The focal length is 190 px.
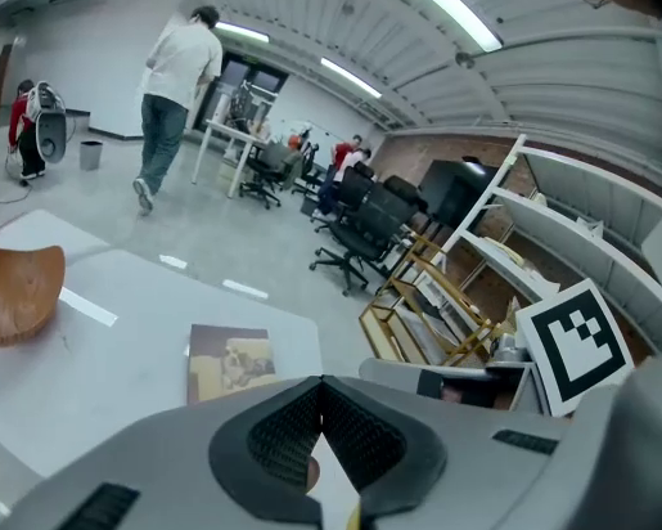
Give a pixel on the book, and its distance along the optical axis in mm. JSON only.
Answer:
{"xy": [229, 360], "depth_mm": 298}

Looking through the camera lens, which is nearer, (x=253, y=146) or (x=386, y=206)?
(x=386, y=206)

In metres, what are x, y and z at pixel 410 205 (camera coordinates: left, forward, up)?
(-0.758, 1.762, 0.573)

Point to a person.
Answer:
(175, 76)

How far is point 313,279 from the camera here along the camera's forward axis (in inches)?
62.11

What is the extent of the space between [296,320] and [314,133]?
483.6 centimetres

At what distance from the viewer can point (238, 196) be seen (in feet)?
7.289

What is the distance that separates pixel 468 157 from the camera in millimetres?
1654

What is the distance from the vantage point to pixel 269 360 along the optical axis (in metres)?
0.343

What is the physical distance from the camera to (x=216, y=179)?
2.312 m

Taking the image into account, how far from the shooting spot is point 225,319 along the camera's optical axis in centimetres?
39.5

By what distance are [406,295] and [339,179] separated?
241.6 cm

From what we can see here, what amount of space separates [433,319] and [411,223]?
6.074 feet

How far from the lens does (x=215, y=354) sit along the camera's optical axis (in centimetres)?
29.2

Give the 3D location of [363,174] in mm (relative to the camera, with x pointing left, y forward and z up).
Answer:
(-474, 2717, 1329)

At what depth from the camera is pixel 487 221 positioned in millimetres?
1697

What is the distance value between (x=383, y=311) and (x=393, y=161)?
11.569 ft

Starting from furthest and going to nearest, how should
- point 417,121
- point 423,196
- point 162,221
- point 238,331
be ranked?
point 417,121
point 423,196
point 162,221
point 238,331
